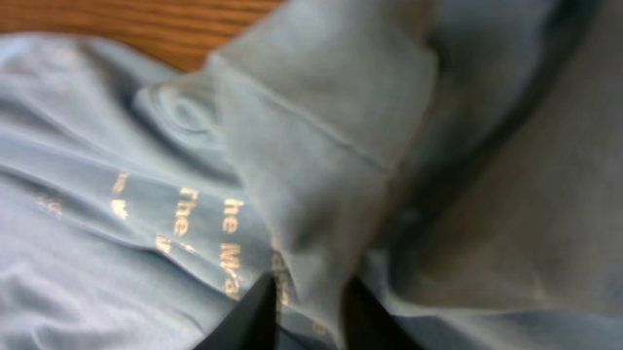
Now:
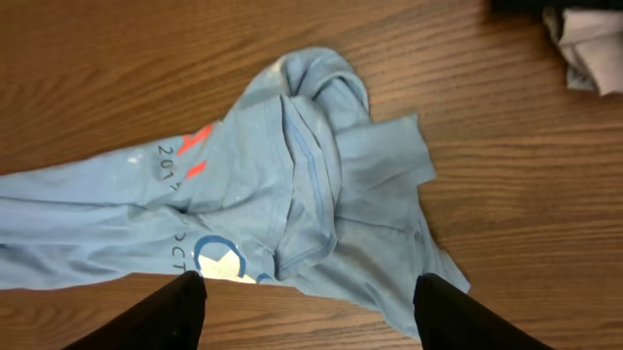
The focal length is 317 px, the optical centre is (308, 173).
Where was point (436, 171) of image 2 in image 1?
out of view
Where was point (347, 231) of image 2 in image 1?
out of view
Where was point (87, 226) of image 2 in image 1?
out of view
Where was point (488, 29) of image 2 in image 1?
out of view
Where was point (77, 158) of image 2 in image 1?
out of view
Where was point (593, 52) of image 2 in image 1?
out of view
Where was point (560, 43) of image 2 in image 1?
out of view
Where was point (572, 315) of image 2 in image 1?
out of view
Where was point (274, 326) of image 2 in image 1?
out of view
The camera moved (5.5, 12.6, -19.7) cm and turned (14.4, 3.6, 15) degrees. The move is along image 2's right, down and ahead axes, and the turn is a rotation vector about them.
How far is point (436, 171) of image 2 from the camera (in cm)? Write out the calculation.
Same point in image 1: out of view, so can't triangulate
Estimated depth ≈ 28.2 cm
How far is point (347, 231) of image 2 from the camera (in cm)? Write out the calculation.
Same point in image 1: out of view, so can't triangulate
Estimated depth ≈ 29.0 cm
